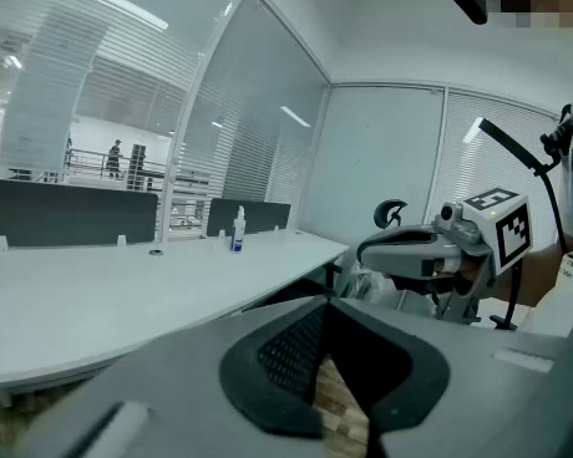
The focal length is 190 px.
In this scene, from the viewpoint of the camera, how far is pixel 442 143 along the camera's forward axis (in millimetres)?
1054

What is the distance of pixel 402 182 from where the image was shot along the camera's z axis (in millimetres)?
1280

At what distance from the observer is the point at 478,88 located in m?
0.77

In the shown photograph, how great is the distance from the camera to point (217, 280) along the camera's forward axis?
0.74 m

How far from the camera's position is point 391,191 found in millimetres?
1340

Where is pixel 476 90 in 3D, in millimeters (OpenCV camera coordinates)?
(1506, -1126, 785)

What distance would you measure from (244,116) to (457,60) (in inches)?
77.07

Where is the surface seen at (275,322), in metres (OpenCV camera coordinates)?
(-0.006, 0.042, 0.081)

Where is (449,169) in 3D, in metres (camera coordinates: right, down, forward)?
(1.231, -0.436, 1.054)

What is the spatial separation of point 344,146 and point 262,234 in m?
1.07

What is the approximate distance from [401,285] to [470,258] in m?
0.09

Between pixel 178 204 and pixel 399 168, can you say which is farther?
pixel 399 168

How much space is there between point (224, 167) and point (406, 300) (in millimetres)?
1661

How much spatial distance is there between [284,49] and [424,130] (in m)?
1.28

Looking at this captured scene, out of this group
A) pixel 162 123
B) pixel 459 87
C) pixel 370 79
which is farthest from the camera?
pixel 370 79

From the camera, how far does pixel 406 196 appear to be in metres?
1.27

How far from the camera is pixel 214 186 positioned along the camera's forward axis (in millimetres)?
1078

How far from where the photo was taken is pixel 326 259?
3.960 ft

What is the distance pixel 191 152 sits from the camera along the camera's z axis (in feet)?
2.97

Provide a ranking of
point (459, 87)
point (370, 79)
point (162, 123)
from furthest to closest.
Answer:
point (370, 79)
point (459, 87)
point (162, 123)

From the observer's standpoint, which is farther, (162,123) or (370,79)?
(370,79)

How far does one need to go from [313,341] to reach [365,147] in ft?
5.54

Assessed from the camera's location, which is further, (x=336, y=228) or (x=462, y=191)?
(x=336, y=228)
